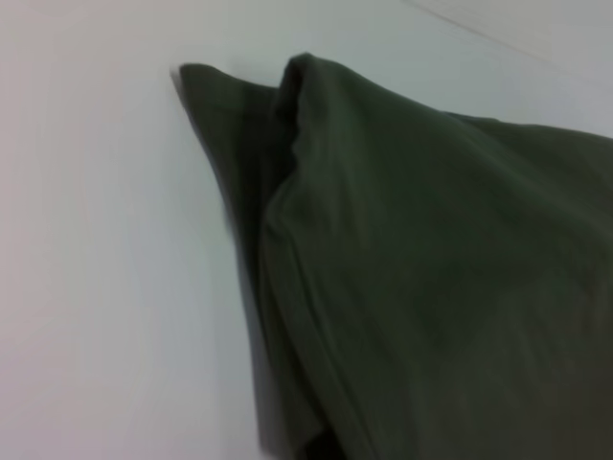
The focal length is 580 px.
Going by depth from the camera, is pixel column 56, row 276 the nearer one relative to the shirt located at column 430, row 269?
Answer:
yes
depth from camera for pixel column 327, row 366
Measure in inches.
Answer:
approximately 8.8 inches
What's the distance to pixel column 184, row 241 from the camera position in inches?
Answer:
approximately 8.8 inches
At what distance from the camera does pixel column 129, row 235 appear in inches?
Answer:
approximately 8.3 inches
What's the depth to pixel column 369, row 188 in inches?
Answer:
approximately 11.2 inches
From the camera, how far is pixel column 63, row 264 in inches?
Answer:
approximately 7.6 inches
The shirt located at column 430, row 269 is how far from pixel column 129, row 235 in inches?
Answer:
approximately 5.6 inches
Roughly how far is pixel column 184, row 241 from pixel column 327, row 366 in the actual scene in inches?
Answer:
approximately 2.9 inches
